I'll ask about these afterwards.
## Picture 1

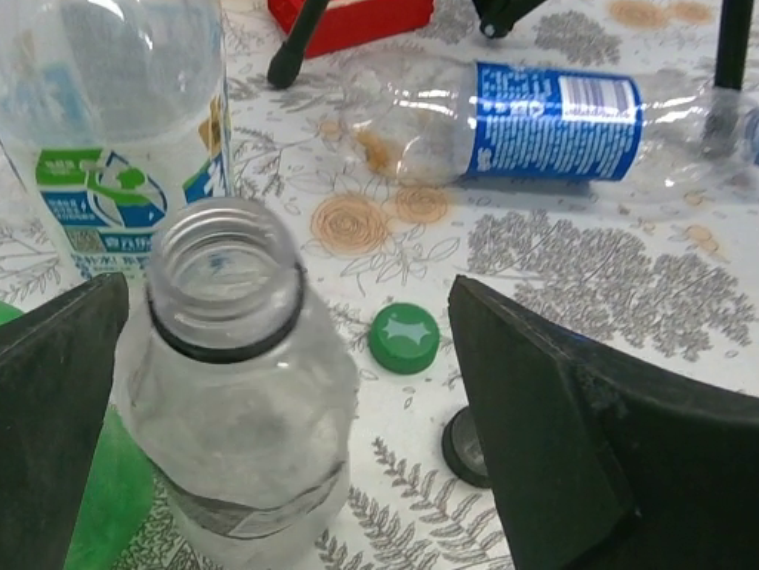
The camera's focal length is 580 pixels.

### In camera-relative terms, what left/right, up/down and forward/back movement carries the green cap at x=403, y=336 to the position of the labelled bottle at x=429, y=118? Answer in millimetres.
21 mm to the right, 99 mm up, 41 mm forward

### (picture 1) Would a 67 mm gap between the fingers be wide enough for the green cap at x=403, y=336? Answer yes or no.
yes

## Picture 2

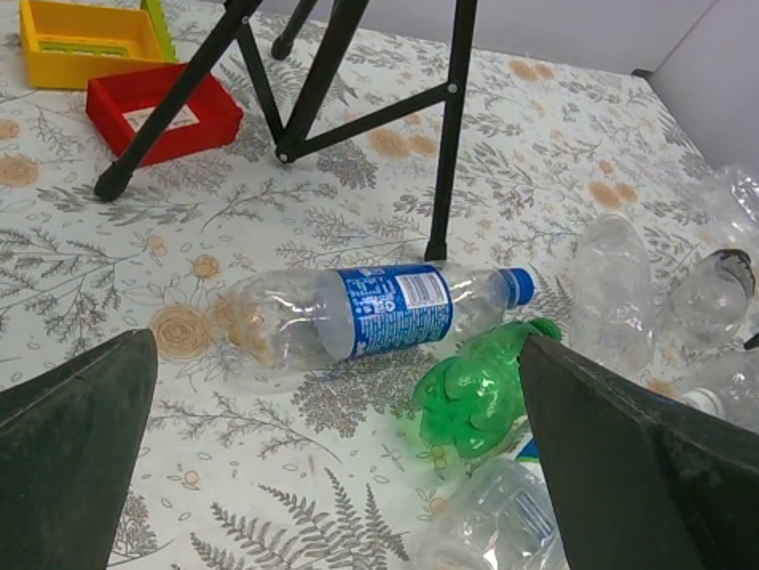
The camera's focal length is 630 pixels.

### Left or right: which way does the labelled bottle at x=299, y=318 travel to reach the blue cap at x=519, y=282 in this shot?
right

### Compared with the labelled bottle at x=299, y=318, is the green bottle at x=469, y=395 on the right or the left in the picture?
right

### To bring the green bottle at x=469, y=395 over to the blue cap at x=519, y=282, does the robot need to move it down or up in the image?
up

